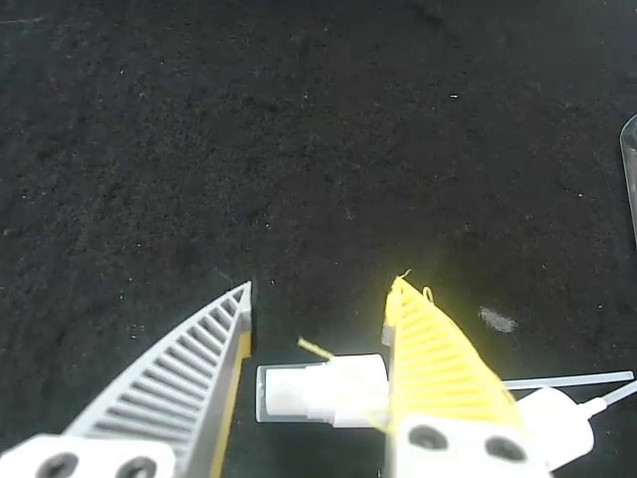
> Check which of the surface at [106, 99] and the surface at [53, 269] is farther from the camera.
The surface at [106, 99] is the farther one.
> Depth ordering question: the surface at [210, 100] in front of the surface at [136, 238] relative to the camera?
No.
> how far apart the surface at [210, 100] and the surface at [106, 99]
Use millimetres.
That's roughly 43 millimetres.
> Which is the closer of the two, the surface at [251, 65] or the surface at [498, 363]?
That would be the surface at [498, 363].
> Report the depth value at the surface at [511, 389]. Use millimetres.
About 165 millimetres from the camera.
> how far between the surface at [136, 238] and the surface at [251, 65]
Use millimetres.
About 98 millimetres, straight-line.
